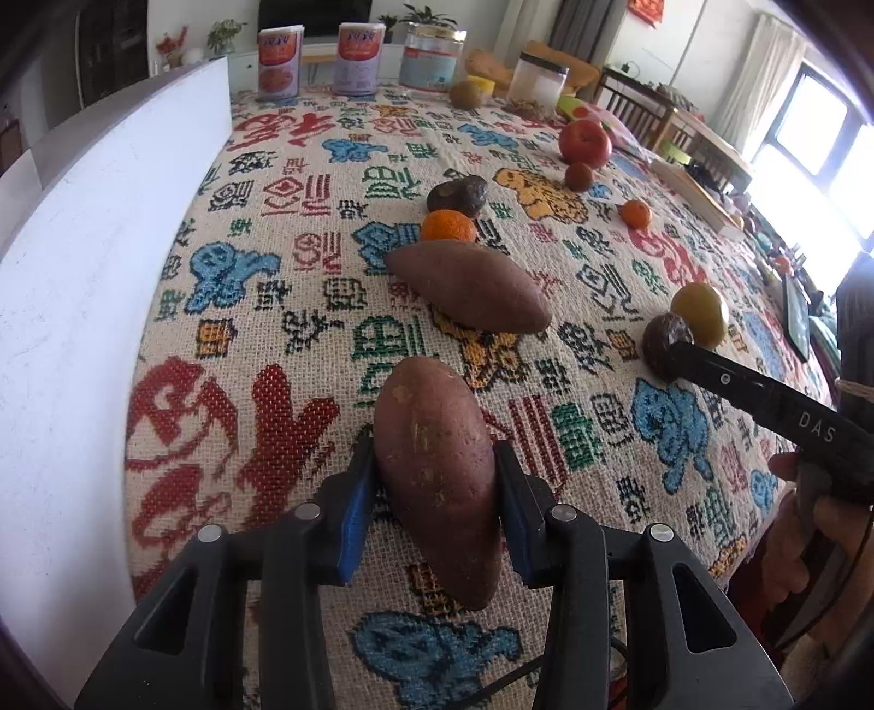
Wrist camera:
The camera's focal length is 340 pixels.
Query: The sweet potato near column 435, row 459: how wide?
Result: 3.4 cm
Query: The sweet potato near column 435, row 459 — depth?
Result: 9.3 cm
